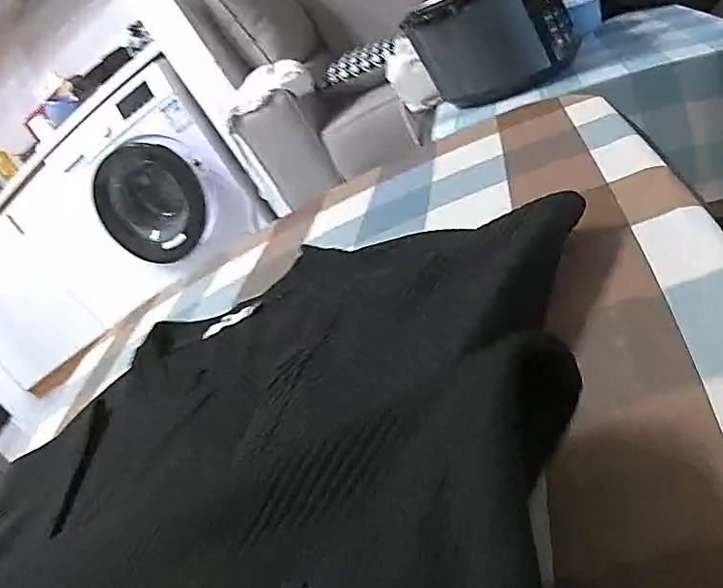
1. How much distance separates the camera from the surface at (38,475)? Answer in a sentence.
The z-distance from the camera to the surface at (38,475) is 43.4 cm.
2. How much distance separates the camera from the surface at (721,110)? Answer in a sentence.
The z-distance from the camera to the surface at (721,110) is 82.6 cm.
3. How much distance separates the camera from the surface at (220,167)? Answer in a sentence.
The z-distance from the camera to the surface at (220,167) is 217.5 cm.
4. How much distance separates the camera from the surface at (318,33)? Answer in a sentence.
The z-distance from the camera to the surface at (318,33) is 227.8 cm.
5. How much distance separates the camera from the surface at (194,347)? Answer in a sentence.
The z-distance from the camera to the surface at (194,347) is 45.6 cm.
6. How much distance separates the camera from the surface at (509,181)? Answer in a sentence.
The z-distance from the camera to the surface at (509,181) is 43.5 cm.
